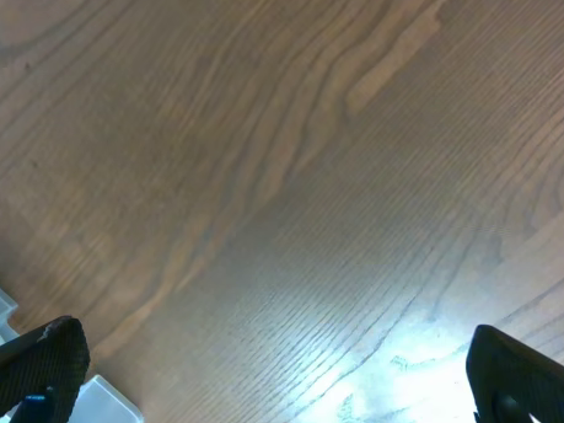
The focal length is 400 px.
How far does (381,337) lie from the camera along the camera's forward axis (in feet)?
1.18

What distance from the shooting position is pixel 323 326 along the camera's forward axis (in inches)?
14.24

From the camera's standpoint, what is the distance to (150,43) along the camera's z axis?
1.102ft

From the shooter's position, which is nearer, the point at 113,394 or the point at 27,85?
the point at 27,85

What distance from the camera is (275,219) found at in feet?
1.15

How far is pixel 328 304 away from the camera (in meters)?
0.36

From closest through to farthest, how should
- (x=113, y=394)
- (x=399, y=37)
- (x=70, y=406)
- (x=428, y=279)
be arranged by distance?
(x=70, y=406) < (x=399, y=37) < (x=428, y=279) < (x=113, y=394)

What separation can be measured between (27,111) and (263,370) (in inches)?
12.59

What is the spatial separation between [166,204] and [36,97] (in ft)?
0.50

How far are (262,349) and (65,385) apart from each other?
0.974ft

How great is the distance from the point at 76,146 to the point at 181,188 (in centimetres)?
10.3

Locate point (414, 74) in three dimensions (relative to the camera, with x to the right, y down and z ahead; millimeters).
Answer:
(109, -112, 327)

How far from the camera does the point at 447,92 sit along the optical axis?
328 millimetres

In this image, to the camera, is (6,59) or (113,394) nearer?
(6,59)

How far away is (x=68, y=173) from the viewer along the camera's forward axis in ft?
1.17

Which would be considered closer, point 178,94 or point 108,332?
point 178,94

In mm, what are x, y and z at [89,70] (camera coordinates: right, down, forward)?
(-169, -123, 342)

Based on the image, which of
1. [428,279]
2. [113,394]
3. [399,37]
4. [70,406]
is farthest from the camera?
[113,394]

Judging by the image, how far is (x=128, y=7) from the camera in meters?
0.33

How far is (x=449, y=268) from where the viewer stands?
34.8 centimetres

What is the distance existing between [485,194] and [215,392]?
302 millimetres

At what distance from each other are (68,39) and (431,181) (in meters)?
0.34

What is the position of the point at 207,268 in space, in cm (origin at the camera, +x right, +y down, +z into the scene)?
(-6.8, 5.2, 36.1)
